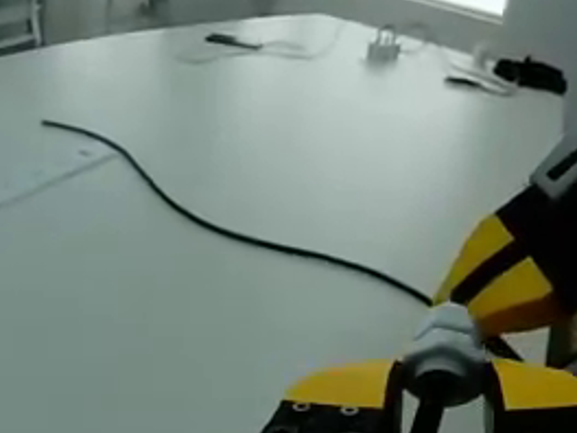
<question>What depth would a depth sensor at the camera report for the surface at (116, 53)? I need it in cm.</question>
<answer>105.7 cm</answer>
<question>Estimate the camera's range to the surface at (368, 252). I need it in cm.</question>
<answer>50.5 cm</answer>
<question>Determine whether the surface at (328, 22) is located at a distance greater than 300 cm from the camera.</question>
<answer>no</answer>
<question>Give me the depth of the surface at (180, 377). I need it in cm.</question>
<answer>34.0 cm</answer>
